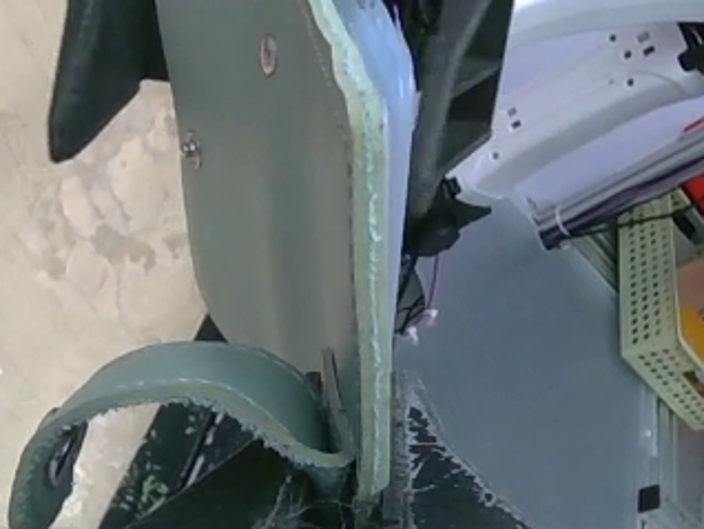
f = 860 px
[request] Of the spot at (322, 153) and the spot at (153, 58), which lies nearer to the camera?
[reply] The spot at (322, 153).
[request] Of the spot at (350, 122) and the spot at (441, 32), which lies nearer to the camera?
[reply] The spot at (350, 122).
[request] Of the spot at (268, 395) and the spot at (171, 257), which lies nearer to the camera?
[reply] The spot at (268, 395).
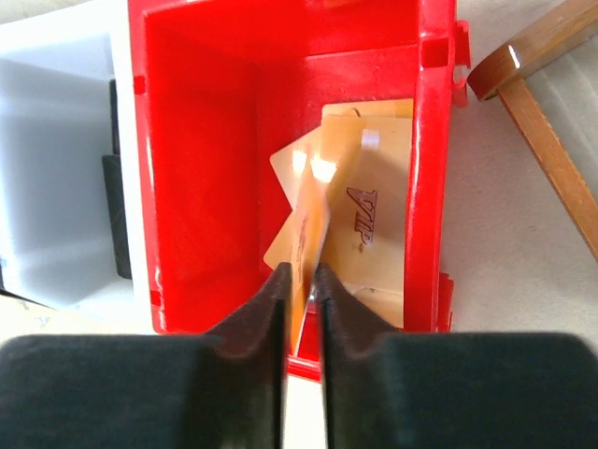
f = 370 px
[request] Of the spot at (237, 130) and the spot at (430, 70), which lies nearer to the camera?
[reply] The spot at (430, 70).
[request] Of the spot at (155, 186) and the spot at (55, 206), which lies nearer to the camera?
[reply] The spot at (155, 186).
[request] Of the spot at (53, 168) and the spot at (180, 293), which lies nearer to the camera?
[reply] The spot at (180, 293).
